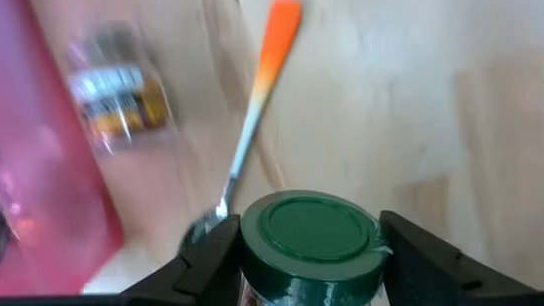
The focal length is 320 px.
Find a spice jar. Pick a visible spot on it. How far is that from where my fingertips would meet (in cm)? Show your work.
Where the fingertips would meet: at (307, 226), depth: about 11.0 cm
Spice jar: at (114, 82), depth: about 14.1 cm
Ahead = object depth - fingertip depth = 14.1 - 11.0 = 3.1 cm
Right of the fingertips: about -8.2 cm
Down from the fingertips: about -5.8 cm
Distance = sqrt(ahead^2 + right^2 + down^2) = sqrt(3.1^2 + (-8.2)^2 + (-5.8)^2) = 10.5 cm
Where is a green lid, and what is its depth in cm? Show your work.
Position in the image: (313, 238)
Edges: (247, 255), (387, 255)
Apparent span = 387 - 247 = 140 px
Physical span: about 3.7 cm
Depth = focal length * physical span / apparent span = 320 * 3.7 / 140 = 8.5 cm
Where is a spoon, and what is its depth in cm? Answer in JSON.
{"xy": [285, 16], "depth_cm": 15.9}
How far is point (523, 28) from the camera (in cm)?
14.9
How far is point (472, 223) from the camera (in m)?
0.171
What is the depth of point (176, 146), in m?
0.185
